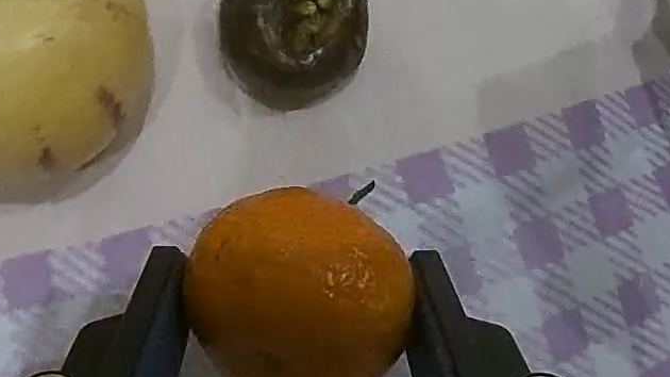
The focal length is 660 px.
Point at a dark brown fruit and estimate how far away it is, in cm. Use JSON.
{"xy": [291, 12], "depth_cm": 15.0}
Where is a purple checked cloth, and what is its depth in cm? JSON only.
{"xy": [652, 238], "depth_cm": 15.8}
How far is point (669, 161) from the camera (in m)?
0.17
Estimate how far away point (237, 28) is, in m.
0.15
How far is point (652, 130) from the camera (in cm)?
17.1
